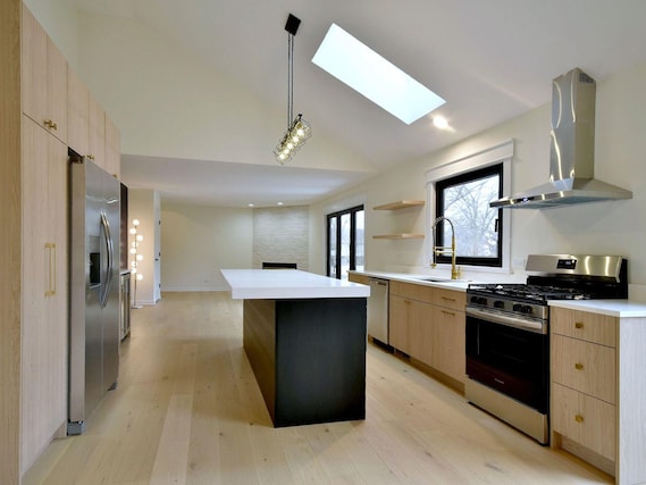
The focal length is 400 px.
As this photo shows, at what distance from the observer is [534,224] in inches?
125

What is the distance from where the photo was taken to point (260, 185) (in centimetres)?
699

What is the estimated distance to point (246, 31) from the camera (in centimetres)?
409

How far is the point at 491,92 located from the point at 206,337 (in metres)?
4.15

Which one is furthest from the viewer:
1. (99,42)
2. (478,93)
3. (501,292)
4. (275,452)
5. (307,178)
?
(307,178)

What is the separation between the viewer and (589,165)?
8.77 feet

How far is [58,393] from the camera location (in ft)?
7.25

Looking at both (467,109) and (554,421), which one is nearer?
(554,421)

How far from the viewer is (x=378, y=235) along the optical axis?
18.7 ft

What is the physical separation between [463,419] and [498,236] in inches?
66.3

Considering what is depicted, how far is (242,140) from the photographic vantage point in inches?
200

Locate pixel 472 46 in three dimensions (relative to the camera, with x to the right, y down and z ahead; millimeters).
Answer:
(1120, -1470, 2986)

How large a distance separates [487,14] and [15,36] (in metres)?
2.73

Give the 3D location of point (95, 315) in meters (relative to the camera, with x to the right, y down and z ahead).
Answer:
(-1.52, 0.49, 2.61)

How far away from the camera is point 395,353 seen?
4.36 meters

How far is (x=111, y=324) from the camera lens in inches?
116

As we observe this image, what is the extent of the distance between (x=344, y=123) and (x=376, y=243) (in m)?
1.99

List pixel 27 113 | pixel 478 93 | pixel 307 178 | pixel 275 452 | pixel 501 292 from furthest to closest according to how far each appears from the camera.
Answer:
pixel 307 178, pixel 478 93, pixel 501 292, pixel 275 452, pixel 27 113

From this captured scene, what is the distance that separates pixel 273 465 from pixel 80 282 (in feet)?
5.12

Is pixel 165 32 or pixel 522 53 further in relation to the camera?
pixel 165 32

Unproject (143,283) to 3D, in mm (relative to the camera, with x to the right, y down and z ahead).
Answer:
(-3491, 796, 7599)

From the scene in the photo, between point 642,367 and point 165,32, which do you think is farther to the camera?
point 165,32

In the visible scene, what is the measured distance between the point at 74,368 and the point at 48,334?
42cm
